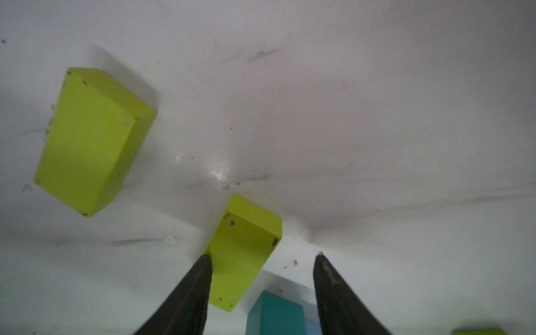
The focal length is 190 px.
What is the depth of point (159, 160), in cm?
9.7
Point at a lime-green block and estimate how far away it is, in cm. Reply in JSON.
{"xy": [101, 123], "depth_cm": 7.6}
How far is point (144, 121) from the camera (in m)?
0.082
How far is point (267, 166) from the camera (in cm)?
9.3
